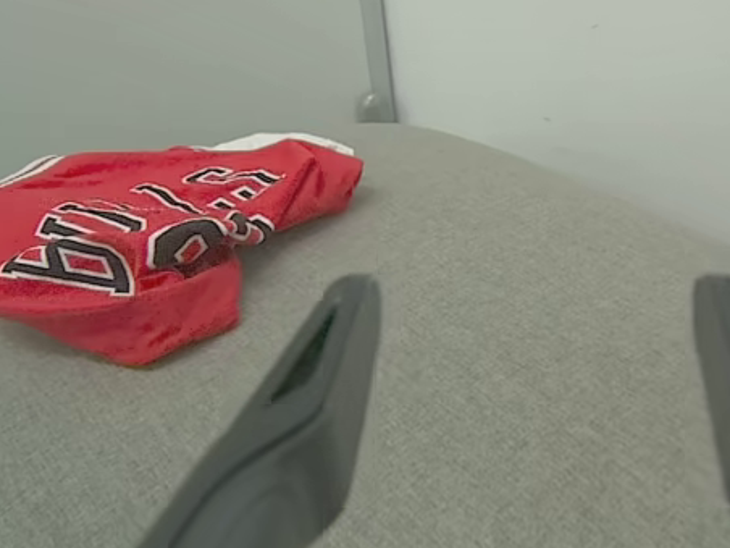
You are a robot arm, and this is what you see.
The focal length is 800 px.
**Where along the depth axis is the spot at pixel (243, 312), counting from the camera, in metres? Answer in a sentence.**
The spot at pixel (243, 312) has a depth from the camera of 0.414 m.

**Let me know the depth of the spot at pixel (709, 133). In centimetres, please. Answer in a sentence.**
The spot at pixel (709, 133) is at a depth of 62.9 cm.

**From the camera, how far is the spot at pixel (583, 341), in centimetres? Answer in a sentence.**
In this image, the depth of the spot at pixel (583, 341) is roughly 36.1 cm.

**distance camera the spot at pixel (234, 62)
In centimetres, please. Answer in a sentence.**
The estimated depth of the spot at pixel (234, 62) from the camera is 89.1 cm.

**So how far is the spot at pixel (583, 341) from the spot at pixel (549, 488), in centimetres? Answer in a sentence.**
The spot at pixel (583, 341) and the spot at pixel (549, 488) sit about 9.4 cm from each other.

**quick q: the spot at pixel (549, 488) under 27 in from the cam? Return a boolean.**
true

